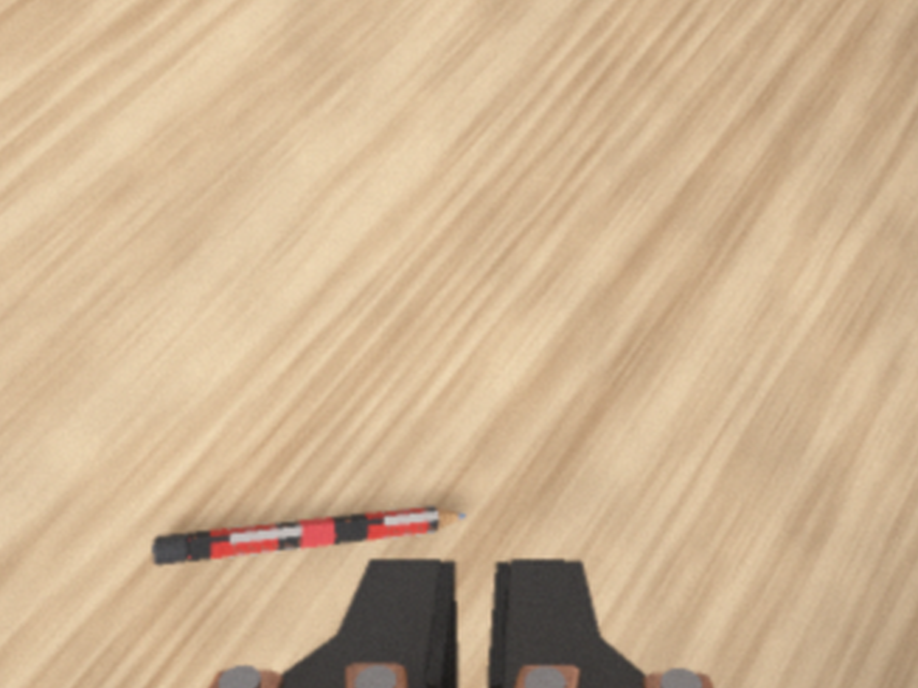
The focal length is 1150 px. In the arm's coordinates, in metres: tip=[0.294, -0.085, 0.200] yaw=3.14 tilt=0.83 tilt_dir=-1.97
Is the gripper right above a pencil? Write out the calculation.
Pencil: at (298, 534)
Going straight down, the gripper lands at: (221, 617)
Offset right in the image ≈ 0.021 m
Offset up in the image ≈ 0.026 m
Image right, in the arm's axes = (cos(yaw), sin(yaw)) = (cos(3.14), sin(3.14)) = (-1.000, 0.002)
Image up, in the arm's axes = (-sin(yaw), cos(yaw)) = (-0.002, -1.000)
Move = offset right * image right + offset up * image up = 0.021 * (-1.000, 0.002) + 0.026 * (-0.002, -1.000) = (-0.021, -0.026) m
Target = tip + move = (0.294, -0.085) + (-0.021, -0.026) = (0.273, -0.111) m
Distance to move = sqrt((-0.021)^2 + (-0.026)^2) = 0.033 m
Lined up (within 0.02 m)? 0.033 >= 0.02, so no
